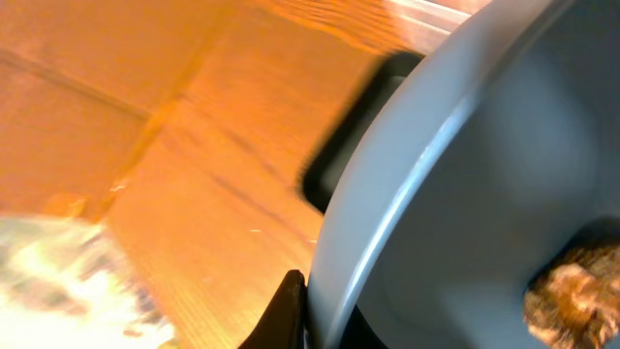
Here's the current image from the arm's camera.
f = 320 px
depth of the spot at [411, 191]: 2.3 in
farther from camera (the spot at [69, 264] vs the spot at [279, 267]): the spot at [69, 264]
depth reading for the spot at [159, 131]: 21.3 in
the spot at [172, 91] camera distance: 20.9 in
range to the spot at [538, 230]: 5.6 in
